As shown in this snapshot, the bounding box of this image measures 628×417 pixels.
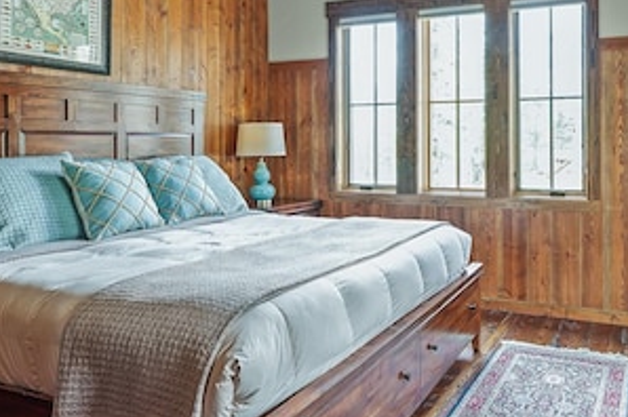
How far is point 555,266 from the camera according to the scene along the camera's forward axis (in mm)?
3898

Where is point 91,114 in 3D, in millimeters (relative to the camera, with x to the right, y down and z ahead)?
(-1313, -602, 3791)

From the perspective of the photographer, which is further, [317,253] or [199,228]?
[199,228]

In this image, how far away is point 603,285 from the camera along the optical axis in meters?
3.72

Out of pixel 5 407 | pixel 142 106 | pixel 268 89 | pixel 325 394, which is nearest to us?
pixel 325 394

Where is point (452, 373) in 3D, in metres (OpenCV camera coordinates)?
(0.77, 0.89, 3.10)

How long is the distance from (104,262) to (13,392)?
1.63 ft

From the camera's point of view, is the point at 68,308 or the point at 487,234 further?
the point at 487,234

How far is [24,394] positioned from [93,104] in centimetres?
207

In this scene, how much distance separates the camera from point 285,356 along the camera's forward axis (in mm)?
1763

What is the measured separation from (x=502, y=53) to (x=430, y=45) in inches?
25.0

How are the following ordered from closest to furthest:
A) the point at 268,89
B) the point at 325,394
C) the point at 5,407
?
the point at 325,394, the point at 5,407, the point at 268,89

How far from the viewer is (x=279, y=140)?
15.4 feet

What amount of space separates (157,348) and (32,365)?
575 mm

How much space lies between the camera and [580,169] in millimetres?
3811

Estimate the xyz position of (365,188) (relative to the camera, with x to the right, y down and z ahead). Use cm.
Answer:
(47, -18, 484)

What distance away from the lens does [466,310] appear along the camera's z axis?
310cm

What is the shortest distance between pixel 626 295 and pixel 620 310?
12 centimetres

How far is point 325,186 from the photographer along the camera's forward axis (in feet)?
16.3

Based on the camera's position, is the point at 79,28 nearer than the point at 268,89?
Yes

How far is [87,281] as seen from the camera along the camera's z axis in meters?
2.14

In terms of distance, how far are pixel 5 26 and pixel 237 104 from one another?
1.86m

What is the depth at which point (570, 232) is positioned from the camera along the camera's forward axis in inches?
150
